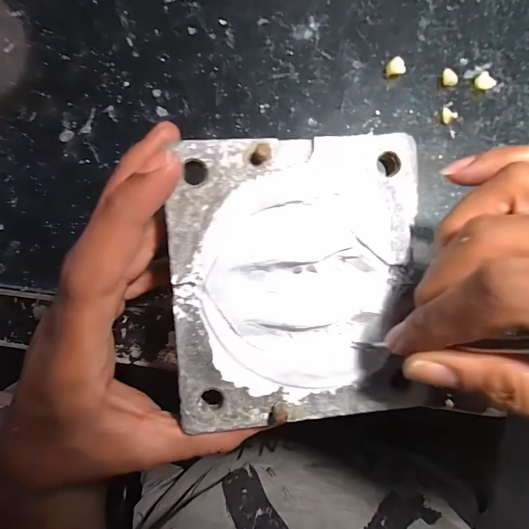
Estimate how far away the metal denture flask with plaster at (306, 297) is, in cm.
15.0
